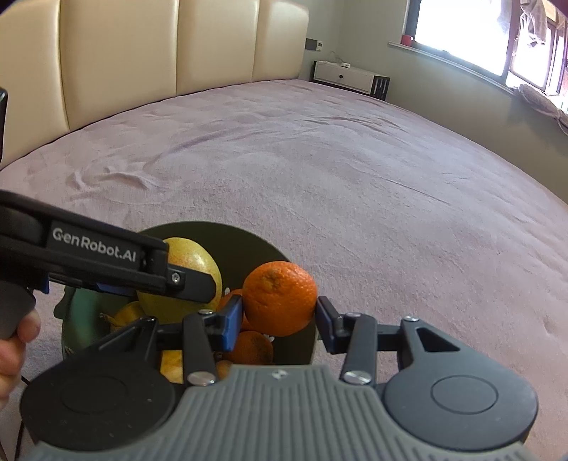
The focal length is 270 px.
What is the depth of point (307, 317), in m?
0.13
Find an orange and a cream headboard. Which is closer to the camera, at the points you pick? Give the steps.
Orange: at (279, 292), depth ≈ 12.6 cm
Cream headboard: at (253, 39), depth ≈ 101.0 cm
Compare the depths: 12.6 < 101.0
Closer: orange
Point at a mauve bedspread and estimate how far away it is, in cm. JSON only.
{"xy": [403, 218], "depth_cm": 41.3}
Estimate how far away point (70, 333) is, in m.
0.14
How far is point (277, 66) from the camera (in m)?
1.25
